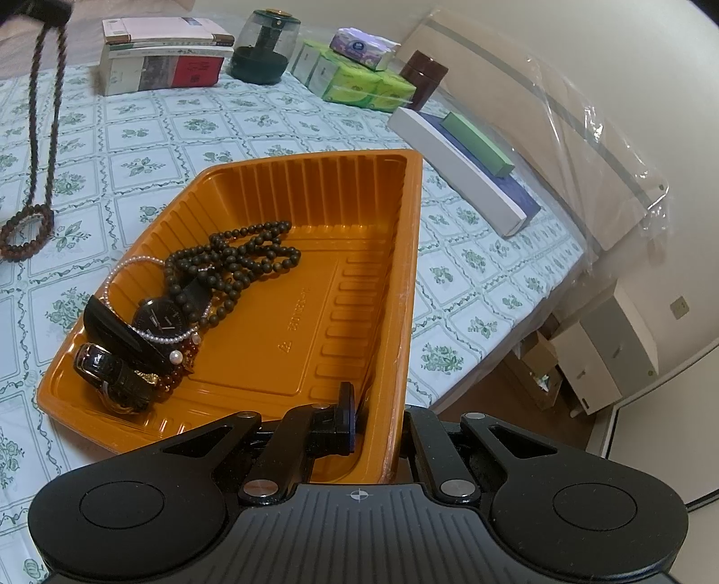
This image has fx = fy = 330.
In camera coordinates, point (x=632, y=304) has a depth of 114.6 cm.
Along the camera's viewing axis, point (x=601, y=487) is 4.6 cm out.
The 3D distance between point (x=342, y=124) and point (x=312, y=34) comes to 117.1 cm.
Looking through the camera, point (x=379, y=295) is about 22.8 cm away.
